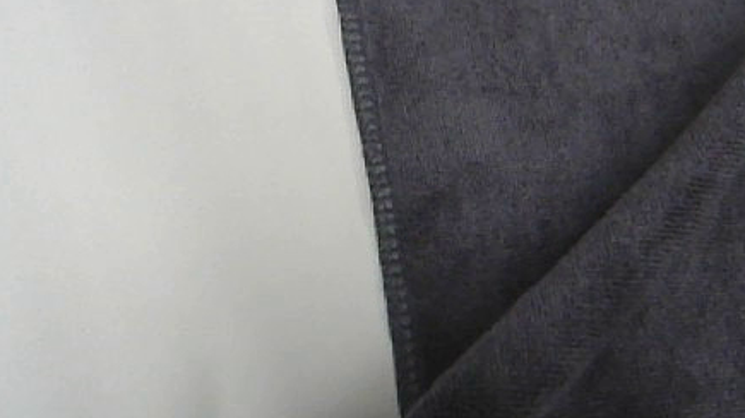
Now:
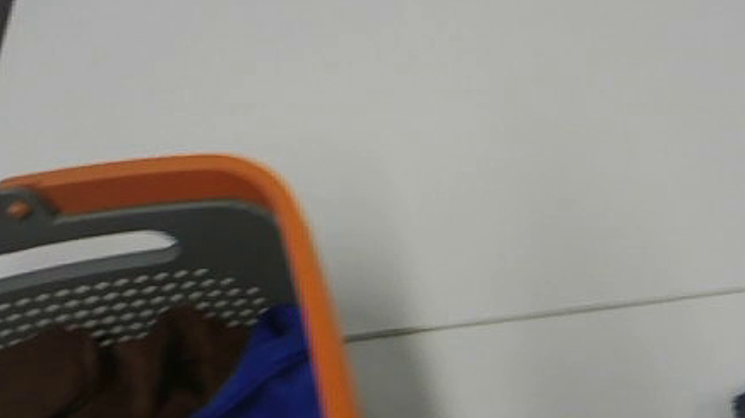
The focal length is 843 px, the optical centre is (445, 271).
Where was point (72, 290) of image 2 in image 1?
out of view
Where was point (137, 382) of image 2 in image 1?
out of view
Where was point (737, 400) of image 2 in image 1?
out of view
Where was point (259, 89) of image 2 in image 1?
out of view
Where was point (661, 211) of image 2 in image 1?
out of view
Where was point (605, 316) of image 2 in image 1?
out of view
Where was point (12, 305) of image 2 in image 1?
out of view
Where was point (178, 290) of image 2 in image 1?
out of view
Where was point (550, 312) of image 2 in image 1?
out of view
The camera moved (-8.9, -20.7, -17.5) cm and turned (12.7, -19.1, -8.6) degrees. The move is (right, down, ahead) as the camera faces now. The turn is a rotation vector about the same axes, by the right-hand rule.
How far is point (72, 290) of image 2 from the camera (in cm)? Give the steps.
Same point in image 1: out of view, so can't triangulate
Depth ≈ 44.2 cm
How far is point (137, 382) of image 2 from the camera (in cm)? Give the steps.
Same point in image 1: out of view, so can't triangulate
Depth ≈ 45.5 cm
